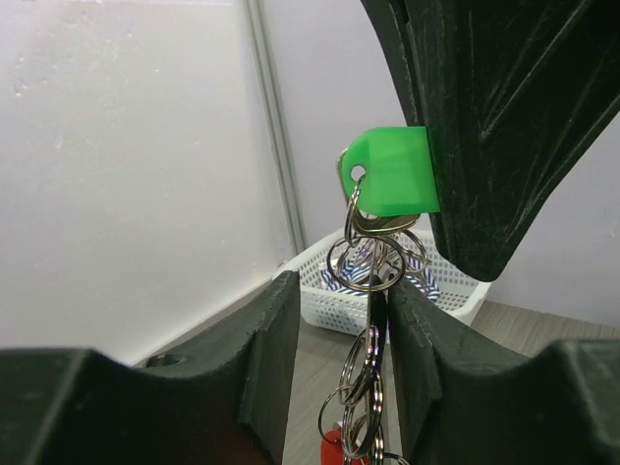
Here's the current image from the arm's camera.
what sideways move puts the gripper in line with the green key in inches?
0.5 in right
